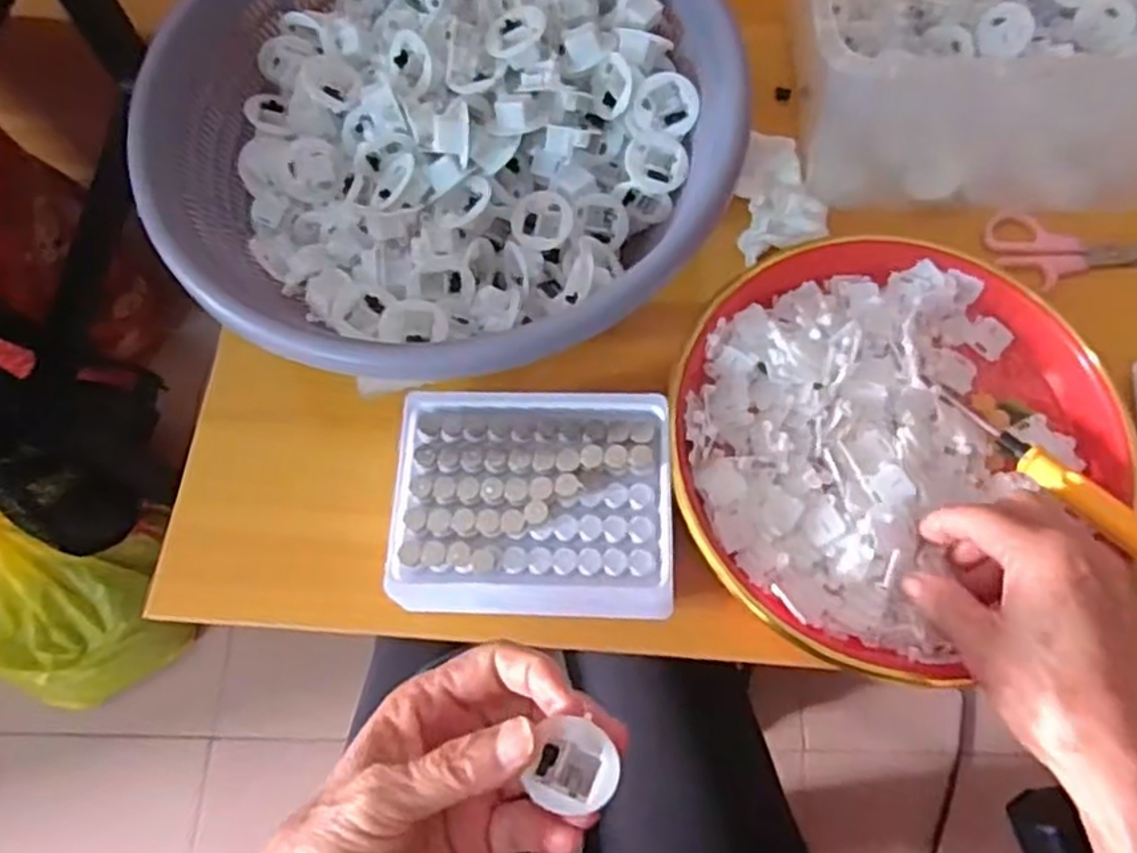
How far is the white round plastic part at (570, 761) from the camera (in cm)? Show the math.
Edge pixels: (570, 715), (570, 821)
Actual size ≈ 3.5 cm
Size in the image = 821 - 715 = 106 px
Focal length ≈ 820 px
Depth = focal length · actual size / size in the image = 820 · 3.5 / 106 = 27.1 cm
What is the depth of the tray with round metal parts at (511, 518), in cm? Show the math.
Edge pixels: (391, 504), (671, 504)
Actual size ≈ 13.4 cm
Size in the image = 671 - 391 = 280 px
Depth = focal length · actual size / size in the image = 820 · 13.4 / 280 = 39.2 cm
